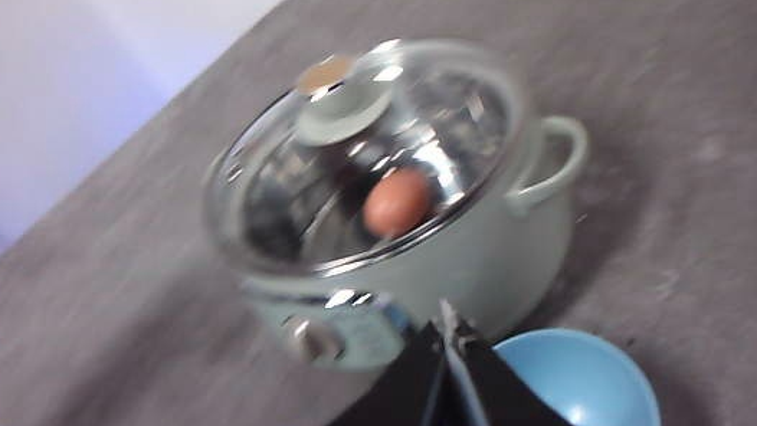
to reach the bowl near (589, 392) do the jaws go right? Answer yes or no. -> Yes.
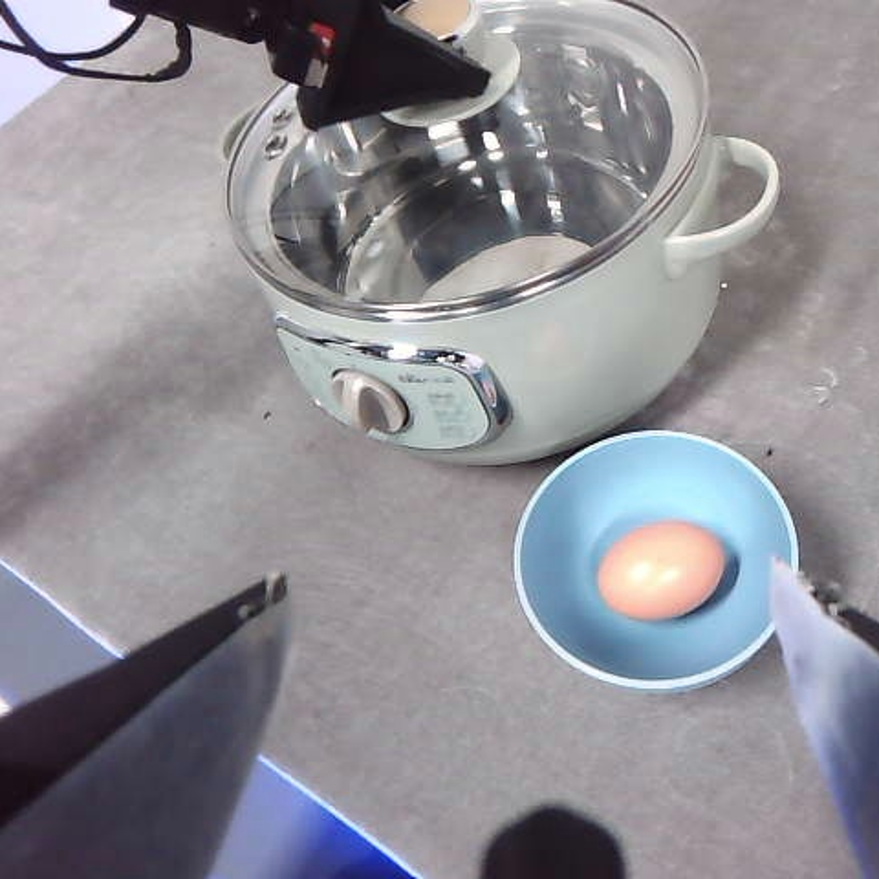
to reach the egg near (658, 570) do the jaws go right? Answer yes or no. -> Yes.
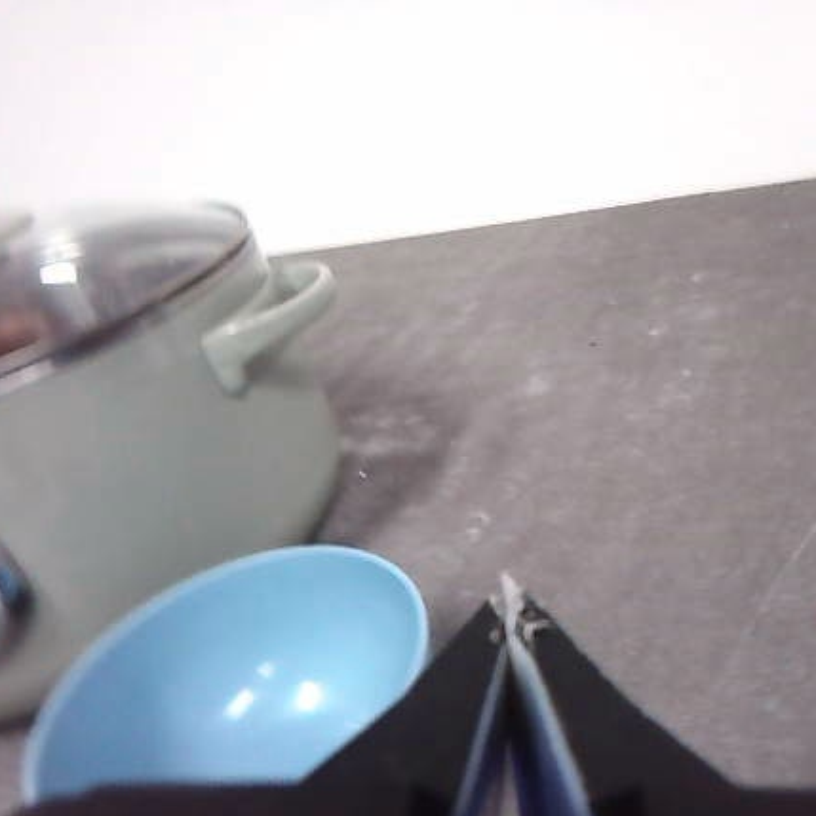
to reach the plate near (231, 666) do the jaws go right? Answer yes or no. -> No.
